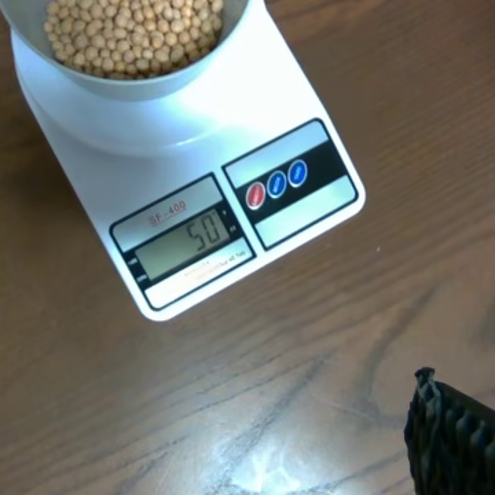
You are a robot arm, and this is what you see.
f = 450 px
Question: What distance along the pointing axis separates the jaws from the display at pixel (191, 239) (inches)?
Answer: 6 inches more.

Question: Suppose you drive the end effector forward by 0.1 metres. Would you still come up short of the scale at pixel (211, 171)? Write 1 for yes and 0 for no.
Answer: 1

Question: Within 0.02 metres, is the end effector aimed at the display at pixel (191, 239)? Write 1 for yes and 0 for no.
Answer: 0

